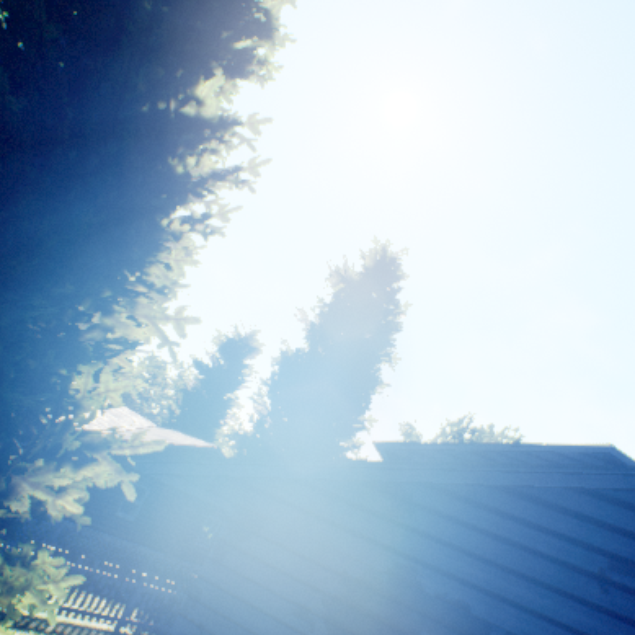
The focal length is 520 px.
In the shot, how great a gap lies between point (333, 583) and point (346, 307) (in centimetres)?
2937

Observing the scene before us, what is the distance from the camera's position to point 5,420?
6515 millimetres

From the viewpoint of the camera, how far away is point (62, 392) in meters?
6.43

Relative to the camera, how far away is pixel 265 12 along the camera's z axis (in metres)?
9.58

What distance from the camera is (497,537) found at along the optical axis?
549 centimetres

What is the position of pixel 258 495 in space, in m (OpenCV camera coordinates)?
(-0.73, 2.28, 6.47)

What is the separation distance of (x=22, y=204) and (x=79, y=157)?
3.17 feet

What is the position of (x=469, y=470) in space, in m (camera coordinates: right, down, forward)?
(1.63, 1.66, 5.41)

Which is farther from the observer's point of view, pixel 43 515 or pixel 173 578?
pixel 173 578

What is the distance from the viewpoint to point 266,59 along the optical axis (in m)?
10.9

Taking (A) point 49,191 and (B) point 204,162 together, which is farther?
(B) point 204,162

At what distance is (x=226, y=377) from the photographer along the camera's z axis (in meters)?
42.0

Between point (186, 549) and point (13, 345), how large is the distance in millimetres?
22805

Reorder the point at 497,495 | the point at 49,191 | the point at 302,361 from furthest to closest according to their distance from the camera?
1. the point at 302,361
2. the point at 49,191
3. the point at 497,495

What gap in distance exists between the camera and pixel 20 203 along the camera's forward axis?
7.10 m

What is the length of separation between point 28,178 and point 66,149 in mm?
599

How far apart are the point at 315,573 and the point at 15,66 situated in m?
7.67

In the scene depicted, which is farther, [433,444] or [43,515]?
[433,444]

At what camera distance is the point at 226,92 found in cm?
1031

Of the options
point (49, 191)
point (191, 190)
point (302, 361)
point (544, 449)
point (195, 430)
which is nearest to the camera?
point (49, 191)

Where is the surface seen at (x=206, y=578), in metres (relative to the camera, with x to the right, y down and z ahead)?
(-1.33, 3.17, 6.10)

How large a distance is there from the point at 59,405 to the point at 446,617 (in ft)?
16.9

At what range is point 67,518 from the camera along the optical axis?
21607mm
